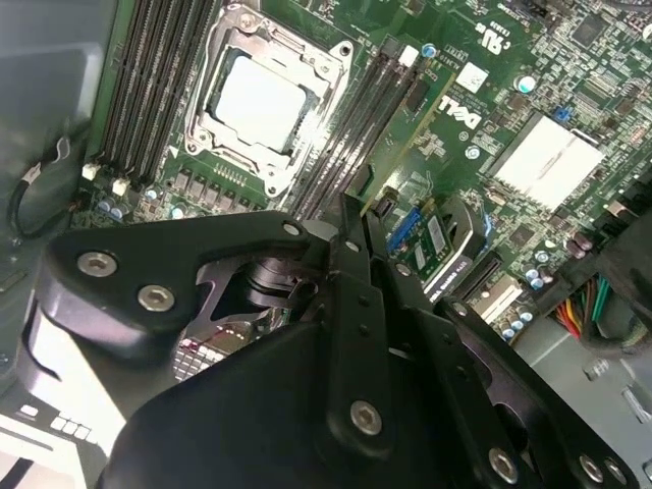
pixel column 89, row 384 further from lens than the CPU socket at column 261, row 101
no
